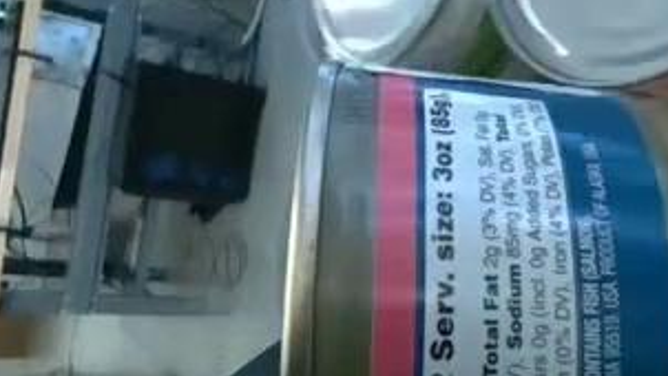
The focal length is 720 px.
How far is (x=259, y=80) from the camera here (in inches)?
107.42

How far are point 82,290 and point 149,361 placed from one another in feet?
2.404

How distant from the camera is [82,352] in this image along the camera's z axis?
4.335 metres

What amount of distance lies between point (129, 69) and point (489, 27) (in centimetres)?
260.5

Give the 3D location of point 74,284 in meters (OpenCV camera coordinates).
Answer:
(-0.953, 0.361, 2.757)

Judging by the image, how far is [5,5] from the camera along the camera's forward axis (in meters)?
2.694

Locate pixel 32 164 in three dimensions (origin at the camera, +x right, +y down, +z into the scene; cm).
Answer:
(-116.7, -8.6, 294.1)

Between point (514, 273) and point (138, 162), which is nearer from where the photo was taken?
point (514, 273)

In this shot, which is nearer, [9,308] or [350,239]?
[350,239]

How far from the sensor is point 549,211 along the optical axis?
75 millimetres

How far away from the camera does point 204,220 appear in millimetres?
3040

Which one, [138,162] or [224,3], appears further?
[224,3]

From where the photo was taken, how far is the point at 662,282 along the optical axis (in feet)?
0.239

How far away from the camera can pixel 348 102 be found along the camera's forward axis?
8.4 centimetres

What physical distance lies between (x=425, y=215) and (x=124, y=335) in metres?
3.873

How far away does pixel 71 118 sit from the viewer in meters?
2.966
